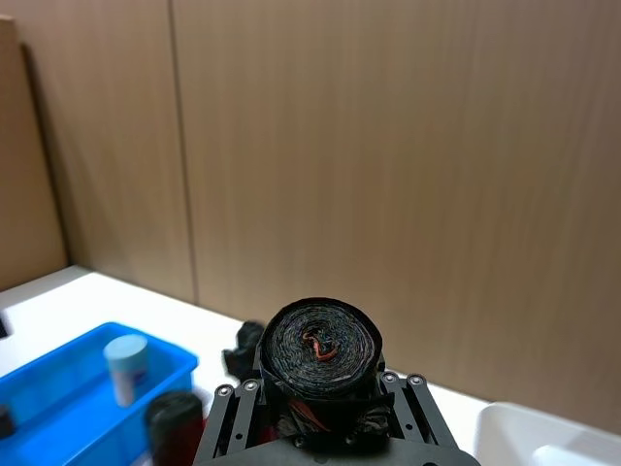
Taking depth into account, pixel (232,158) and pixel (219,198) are seven centimetres apart.
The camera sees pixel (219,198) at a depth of sixty-three centimetres.
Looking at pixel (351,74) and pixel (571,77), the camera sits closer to pixel (571,77).
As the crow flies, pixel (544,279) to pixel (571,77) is twenty-two centimetres.
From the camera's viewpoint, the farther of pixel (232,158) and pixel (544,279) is pixel (232,158).
